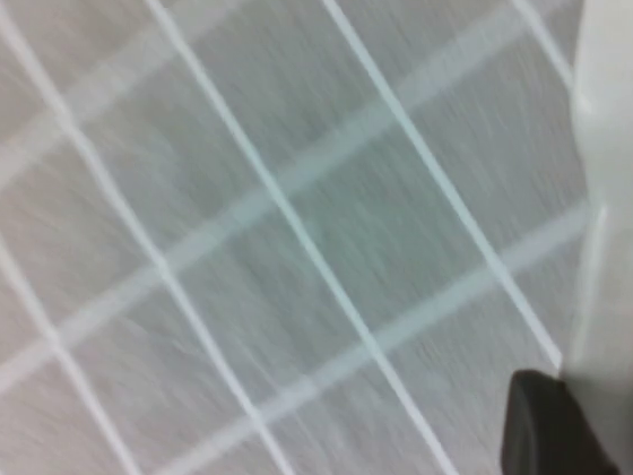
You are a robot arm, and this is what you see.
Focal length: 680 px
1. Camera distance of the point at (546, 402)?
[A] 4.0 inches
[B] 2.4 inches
A
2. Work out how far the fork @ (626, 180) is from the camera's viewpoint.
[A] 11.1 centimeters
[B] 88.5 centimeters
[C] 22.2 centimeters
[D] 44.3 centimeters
A
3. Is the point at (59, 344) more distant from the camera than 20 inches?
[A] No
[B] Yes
A
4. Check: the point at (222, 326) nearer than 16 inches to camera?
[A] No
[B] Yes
B
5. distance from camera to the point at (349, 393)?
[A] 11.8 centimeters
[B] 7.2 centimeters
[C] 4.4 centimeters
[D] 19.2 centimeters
D
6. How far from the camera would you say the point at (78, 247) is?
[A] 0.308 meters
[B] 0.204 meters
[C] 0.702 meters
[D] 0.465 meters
B
